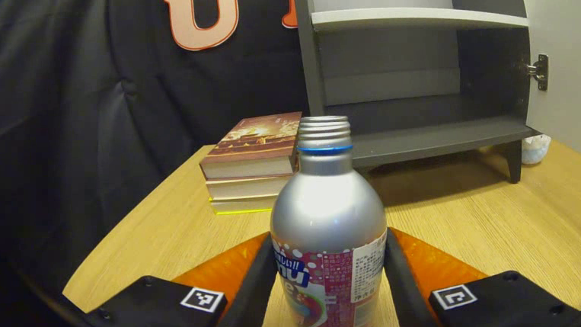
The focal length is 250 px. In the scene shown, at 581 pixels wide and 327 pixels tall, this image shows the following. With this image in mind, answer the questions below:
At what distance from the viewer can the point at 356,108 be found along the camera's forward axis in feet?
1.564

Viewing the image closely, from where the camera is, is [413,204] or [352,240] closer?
[352,240]

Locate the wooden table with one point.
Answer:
[526,229]

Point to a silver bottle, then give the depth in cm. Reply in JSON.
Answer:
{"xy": [328, 221], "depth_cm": 10.2}

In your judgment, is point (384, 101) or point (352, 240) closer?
point (352, 240)

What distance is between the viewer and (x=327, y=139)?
108 mm

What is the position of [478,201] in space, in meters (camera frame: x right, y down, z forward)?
(0.309, 0.090, 0.314)

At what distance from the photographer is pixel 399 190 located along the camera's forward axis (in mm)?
411

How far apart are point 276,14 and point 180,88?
1.489ft

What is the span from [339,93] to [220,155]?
299 millimetres

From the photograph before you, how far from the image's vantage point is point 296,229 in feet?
0.350

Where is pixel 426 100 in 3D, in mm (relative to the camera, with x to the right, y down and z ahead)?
(299, -151, 452)

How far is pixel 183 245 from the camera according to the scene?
1.242 ft

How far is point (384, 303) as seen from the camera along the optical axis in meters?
0.221

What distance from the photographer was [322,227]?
0.334 feet

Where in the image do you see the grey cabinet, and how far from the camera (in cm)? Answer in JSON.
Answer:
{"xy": [389, 0], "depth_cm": 40.1}

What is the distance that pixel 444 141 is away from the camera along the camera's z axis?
0.918 feet

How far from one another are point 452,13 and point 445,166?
35.2 cm

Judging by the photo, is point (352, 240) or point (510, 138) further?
point (510, 138)

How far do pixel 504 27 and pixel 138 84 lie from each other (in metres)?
1.094
